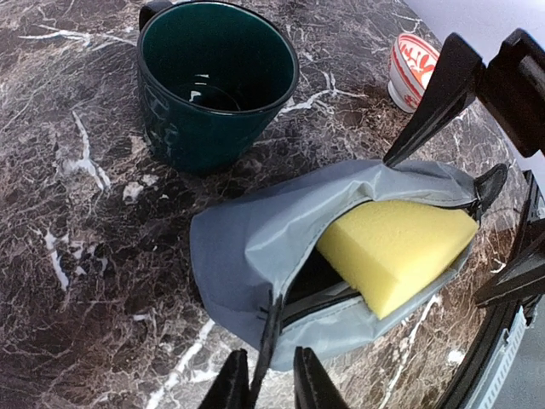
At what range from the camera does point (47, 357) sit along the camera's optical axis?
0.433ft

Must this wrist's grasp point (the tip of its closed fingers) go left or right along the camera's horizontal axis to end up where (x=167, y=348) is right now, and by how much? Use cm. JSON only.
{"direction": "left", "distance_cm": 6.5}

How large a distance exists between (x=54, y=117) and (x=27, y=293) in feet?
0.42

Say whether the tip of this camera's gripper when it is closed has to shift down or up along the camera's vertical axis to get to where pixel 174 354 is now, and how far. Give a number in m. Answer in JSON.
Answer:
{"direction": "down", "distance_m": 0.040}

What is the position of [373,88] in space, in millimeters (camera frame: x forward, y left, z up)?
(304, -125, 136)

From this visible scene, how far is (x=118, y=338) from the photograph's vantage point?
0.15 meters

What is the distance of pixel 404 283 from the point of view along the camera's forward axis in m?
0.12

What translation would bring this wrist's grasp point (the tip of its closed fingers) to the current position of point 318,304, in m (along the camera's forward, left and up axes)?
(0.035, -0.022, 0.009)

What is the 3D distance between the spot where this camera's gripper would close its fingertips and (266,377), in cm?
10.9

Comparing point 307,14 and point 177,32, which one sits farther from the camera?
point 307,14

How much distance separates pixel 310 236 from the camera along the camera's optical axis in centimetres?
11.8

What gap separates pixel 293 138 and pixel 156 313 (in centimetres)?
17.2

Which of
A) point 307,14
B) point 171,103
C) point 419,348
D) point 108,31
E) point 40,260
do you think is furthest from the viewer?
point 307,14

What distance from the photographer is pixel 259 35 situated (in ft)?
0.53

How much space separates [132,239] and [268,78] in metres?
0.14

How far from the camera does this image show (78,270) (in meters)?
0.16

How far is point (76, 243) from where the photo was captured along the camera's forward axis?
160 mm

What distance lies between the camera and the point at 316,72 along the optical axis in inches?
10.91

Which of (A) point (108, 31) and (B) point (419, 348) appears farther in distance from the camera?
(B) point (419, 348)

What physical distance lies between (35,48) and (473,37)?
0.71m

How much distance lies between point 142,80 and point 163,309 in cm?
13.4

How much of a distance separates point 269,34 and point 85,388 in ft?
0.82

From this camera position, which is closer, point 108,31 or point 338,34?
point 108,31

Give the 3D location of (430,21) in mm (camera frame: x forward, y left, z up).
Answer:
(454, -341, 380)

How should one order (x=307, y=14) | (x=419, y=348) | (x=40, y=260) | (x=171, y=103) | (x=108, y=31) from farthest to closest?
(x=307, y=14) > (x=419, y=348) > (x=108, y=31) > (x=40, y=260) > (x=171, y=103)

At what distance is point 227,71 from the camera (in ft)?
0.64

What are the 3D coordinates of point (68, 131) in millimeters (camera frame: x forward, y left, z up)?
(176, 144, 54)
